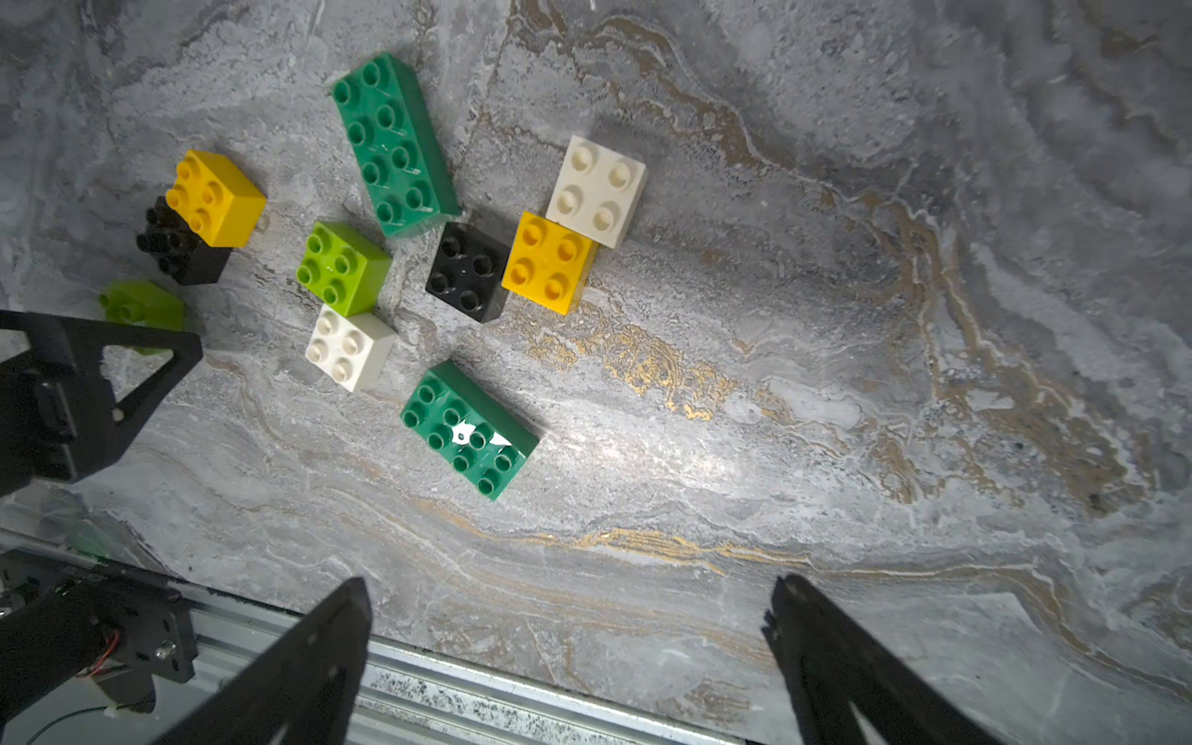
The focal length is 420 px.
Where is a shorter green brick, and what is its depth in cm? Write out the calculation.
Location: (449, 412)
Edge pixels: (418, 385), (516, 472)
Size in pixels = sqrt((516 - 418)^2 + (472 - 385)^2) = 131 px
Physical size: about 6.2 cm
Depth = focal length * physical size / size in pixels = 420 * 6.2 / 131 = 19.9 cm
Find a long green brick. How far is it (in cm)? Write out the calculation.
Location: (379, 97)
Edge pixels: (356, 158), (433, 131)
Size in pixels = sqrt((433 - 356)^2 + (158 - 131)^2) = 82 px
Physical size: about 3.6 cm
Depth = focal length * physical size / size in pixels = 420 * 3.6 / 82 = 18.4 cm
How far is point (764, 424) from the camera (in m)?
0.189
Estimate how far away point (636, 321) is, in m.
0.194
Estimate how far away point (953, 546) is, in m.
0.182
